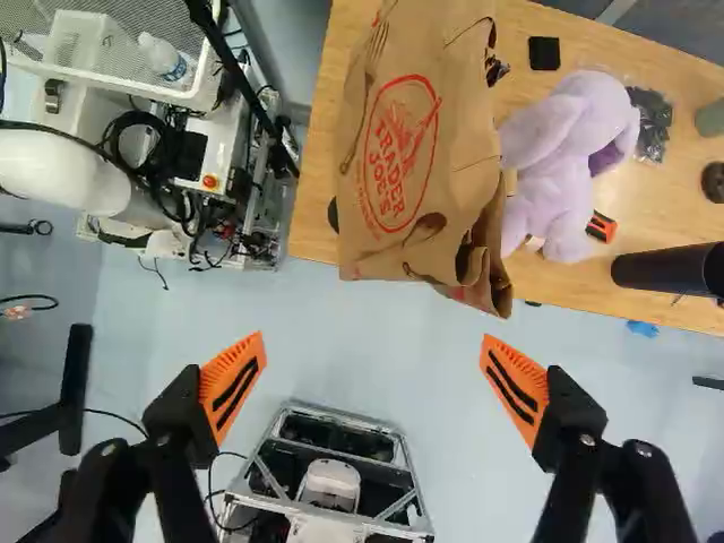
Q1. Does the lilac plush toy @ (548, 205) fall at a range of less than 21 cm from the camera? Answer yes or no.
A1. No.

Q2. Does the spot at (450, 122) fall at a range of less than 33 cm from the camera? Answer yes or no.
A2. Yes.

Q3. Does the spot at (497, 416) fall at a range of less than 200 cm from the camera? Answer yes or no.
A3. Yes.

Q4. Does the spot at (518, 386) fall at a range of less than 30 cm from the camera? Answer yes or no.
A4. Yes.

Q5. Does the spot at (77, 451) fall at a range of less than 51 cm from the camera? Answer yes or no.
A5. No.

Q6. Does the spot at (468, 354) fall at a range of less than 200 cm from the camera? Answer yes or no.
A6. Yes.

